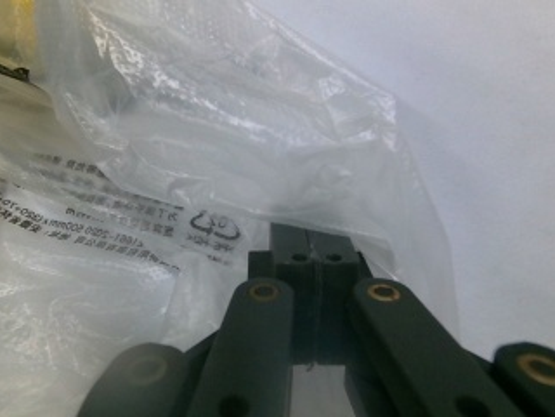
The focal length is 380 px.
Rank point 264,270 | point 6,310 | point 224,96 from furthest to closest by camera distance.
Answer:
point 224,96 → point 6,310 → point 264,270

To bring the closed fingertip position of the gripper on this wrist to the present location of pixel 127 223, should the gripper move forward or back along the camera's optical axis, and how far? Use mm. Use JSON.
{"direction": "forward", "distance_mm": 26}

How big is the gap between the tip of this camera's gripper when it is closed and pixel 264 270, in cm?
2.8

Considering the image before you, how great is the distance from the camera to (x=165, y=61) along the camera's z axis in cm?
16.0

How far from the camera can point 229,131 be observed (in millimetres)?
148

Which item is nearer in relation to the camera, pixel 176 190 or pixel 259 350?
pixel 259 350

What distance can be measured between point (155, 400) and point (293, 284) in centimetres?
3.9

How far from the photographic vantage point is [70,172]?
147mm

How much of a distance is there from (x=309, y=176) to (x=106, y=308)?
8.2cm

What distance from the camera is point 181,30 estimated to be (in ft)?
0.53

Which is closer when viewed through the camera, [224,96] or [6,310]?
[6,310]

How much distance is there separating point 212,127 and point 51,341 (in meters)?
0.09

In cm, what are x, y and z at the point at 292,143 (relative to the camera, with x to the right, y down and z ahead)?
(0.5, -2.4, 13.7)

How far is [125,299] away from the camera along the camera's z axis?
126 millimetres

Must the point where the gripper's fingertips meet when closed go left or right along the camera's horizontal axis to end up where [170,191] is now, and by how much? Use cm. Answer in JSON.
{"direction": "left", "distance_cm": 4.7}

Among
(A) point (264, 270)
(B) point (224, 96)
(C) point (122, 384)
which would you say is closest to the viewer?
(C) point (122, 384)

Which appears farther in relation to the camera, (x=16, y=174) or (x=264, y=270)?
(x=16, y=174)

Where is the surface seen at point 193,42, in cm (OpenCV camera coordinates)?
(-3.6, -7.2, 16.1)

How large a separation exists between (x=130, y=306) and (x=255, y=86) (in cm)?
9.6

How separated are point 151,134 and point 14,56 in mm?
75

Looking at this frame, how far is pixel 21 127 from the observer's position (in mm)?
153

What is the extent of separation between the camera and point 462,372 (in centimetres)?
5.2

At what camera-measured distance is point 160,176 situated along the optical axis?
0.15 m

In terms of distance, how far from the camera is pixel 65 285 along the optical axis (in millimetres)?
125

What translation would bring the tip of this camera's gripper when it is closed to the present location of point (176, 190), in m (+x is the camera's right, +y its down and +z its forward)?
(-0.045, -0.013, 0.032)

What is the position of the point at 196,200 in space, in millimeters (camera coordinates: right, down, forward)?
(-30, -3, 141)

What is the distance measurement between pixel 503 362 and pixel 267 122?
110 mm
